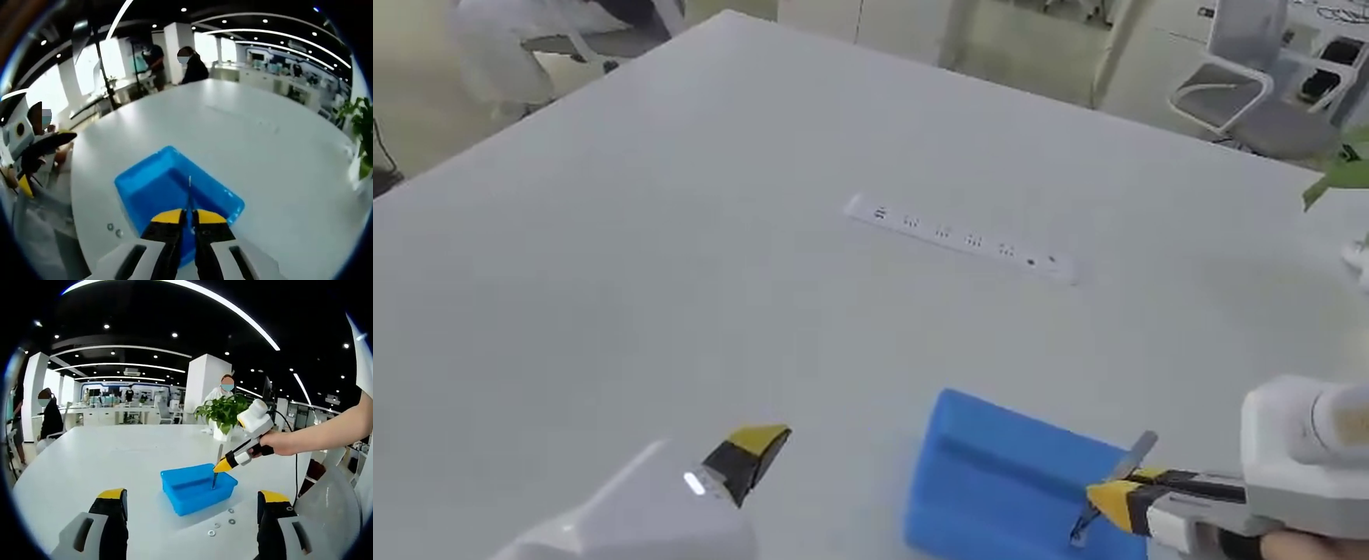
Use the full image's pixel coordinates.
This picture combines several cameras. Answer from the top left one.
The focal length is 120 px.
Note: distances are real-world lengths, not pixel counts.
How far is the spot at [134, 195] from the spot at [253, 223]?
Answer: 21 cm.
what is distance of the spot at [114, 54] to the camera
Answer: 239 cm.
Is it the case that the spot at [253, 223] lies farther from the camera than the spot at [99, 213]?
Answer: No.
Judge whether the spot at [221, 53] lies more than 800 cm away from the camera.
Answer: No.
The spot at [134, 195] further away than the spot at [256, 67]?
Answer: No.
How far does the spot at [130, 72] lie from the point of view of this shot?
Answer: 306 cm.
